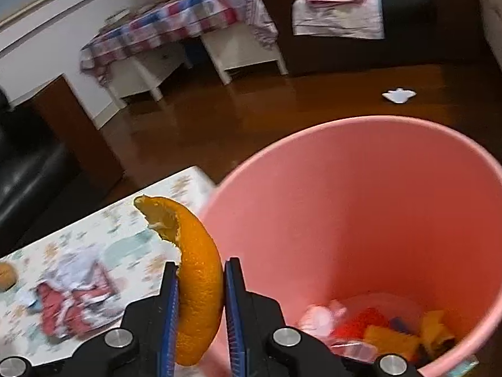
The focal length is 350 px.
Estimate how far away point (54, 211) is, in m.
1.264
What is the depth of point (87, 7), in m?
2.134
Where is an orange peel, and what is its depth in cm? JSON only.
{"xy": [195, 290], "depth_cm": 10.9}
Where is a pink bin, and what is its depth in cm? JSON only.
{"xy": [369, 216], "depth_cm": 30.5}
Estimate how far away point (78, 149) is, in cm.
134.4
